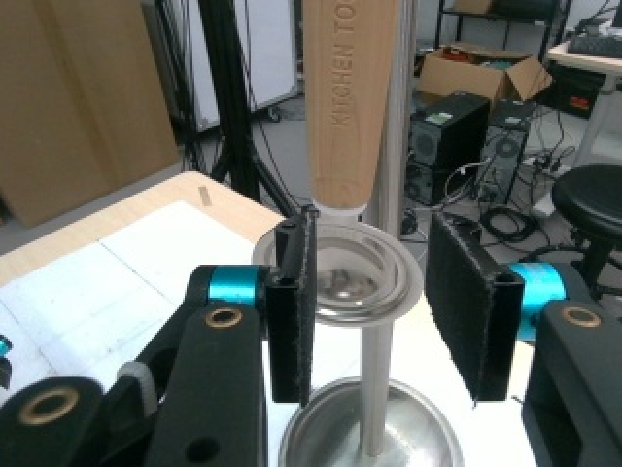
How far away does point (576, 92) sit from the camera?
2.30 metres

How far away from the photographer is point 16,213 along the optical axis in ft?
5.42

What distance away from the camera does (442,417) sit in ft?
1.16

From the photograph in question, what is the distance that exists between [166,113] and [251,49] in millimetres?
541

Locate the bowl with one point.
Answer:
(346, 279)

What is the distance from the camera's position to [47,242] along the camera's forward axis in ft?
2.01

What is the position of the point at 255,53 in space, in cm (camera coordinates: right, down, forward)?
(-27.8, -91.2, 214.9)

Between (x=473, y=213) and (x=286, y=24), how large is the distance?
144.2 centimetres

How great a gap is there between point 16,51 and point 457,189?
1675mm

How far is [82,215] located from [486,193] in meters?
1.64

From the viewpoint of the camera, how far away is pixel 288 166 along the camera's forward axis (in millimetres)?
2093

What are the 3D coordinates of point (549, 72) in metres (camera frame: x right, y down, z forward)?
(1.383, -0.932, 2.374)

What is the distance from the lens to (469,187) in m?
1.70

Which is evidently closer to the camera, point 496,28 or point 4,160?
point 4,160

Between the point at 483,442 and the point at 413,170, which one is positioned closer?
the point at 483,442

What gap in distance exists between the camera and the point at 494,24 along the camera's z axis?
8.453 feet

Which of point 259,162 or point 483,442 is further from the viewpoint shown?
point 259,162

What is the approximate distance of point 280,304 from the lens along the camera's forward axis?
73 mm
